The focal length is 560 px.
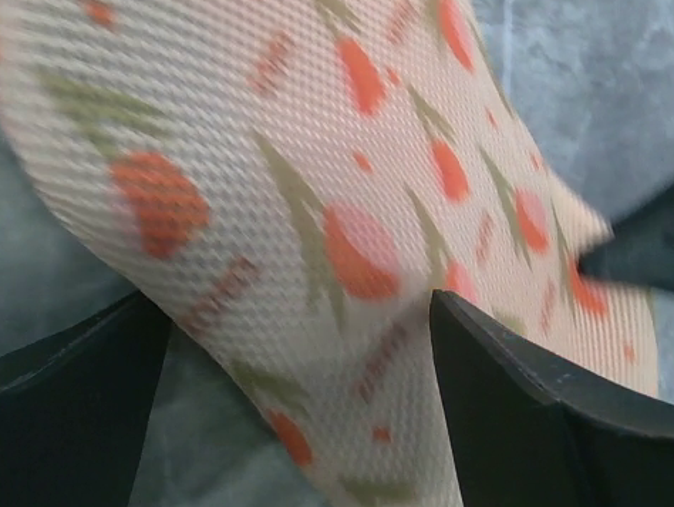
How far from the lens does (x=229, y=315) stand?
12.4cm

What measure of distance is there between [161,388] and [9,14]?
0.10 metres

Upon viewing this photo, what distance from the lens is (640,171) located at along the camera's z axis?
14.62 inches

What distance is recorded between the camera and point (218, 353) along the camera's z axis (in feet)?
0.43

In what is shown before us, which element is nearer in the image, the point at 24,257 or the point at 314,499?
the point at 24,257

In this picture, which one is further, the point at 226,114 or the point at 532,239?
the point at 532,239

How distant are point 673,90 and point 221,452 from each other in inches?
16.74

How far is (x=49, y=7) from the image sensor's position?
0.10 m

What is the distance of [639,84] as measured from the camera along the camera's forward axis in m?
0.38

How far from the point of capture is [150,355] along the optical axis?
134mm

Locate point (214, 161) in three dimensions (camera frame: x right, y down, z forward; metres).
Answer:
(-0.026, -0.019, 0.115)

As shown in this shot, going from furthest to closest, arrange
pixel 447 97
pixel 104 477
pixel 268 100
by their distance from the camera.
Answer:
pixel 447 97 > pixel 268 100 > pixel 104 477

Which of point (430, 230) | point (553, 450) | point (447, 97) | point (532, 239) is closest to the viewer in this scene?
point (553, 450)

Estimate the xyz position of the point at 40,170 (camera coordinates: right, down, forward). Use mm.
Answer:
(-56, -16, 103)

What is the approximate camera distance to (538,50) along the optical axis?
299mm

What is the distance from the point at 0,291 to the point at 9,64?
0.193 feet

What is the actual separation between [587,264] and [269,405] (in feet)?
0.52

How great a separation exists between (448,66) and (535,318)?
9.6cm

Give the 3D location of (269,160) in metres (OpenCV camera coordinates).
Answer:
(-0.015, -0.021, 0.126)

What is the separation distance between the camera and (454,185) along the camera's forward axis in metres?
0.18

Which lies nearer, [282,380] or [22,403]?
[22,403]

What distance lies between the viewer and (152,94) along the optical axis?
109 millimetres

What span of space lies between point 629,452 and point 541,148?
26.2 centimetres
